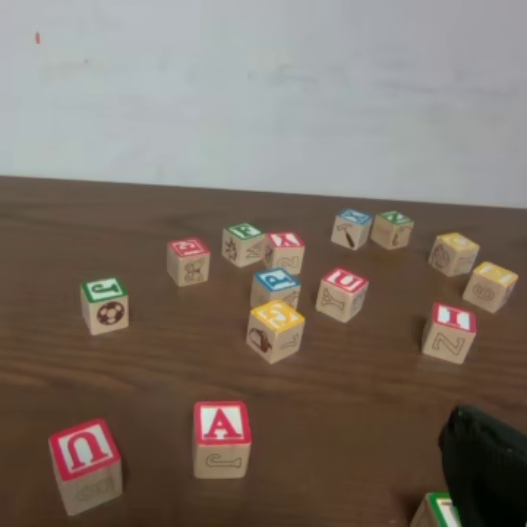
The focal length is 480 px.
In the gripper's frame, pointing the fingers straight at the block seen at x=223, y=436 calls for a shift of 11 mm to the right and 124 mm down.
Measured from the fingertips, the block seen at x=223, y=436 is 171 mm away.
